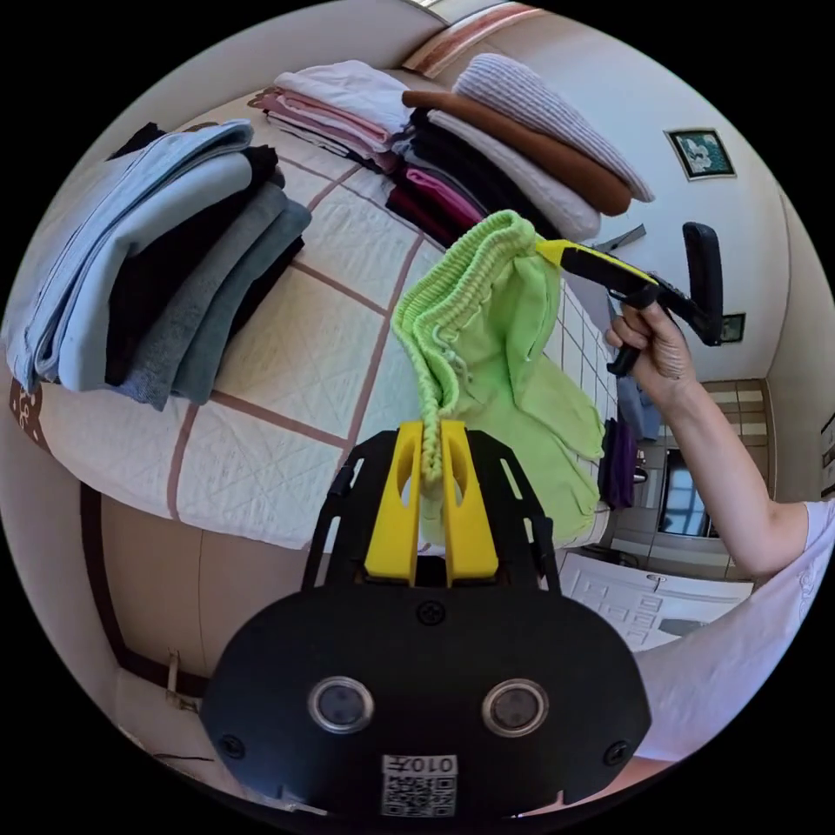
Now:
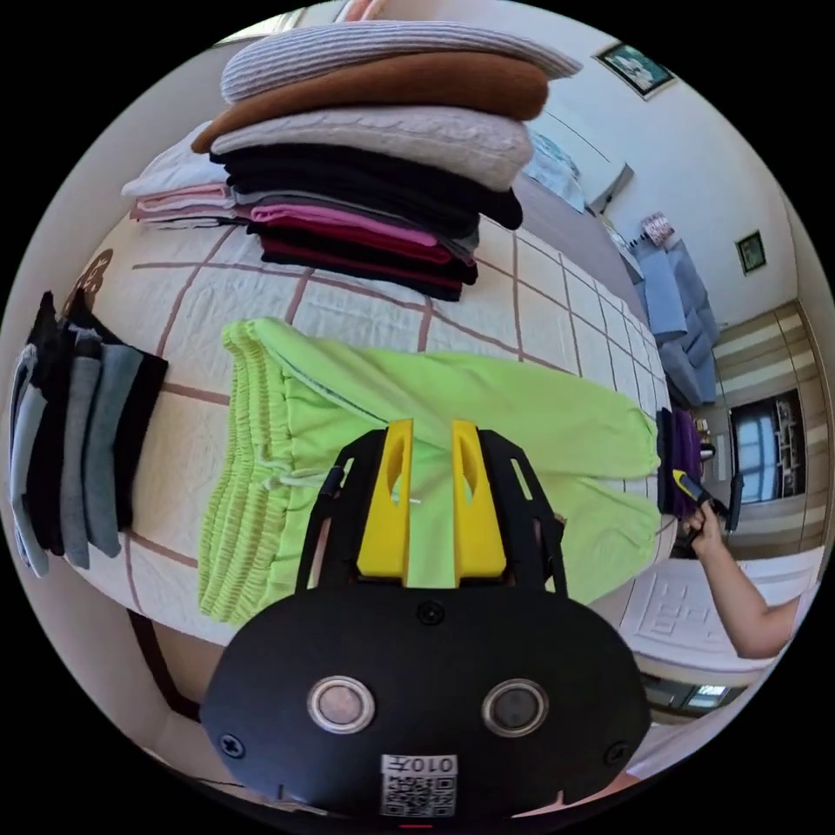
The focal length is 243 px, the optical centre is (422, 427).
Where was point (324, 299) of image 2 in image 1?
[432, 258]
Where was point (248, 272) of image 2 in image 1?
[379, 210]
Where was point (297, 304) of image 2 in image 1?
[415, 253]
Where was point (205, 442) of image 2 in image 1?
[334, 319]
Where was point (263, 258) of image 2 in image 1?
[387, 205]
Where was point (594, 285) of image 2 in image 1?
[581, 312]
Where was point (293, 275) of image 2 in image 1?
[412, 229]
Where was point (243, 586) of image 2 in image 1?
hidden
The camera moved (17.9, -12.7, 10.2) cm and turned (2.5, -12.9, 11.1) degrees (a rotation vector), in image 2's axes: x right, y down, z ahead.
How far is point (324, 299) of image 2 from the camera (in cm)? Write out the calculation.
In image 1: (432, 258)
Lens distortion: too large to triangulate
Depth ≈ 28.9 cm
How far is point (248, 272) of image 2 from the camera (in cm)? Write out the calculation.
In image 1: (379, 210)
Lens distortion: too large to triangulate
Depth ≈ 25.2 cm
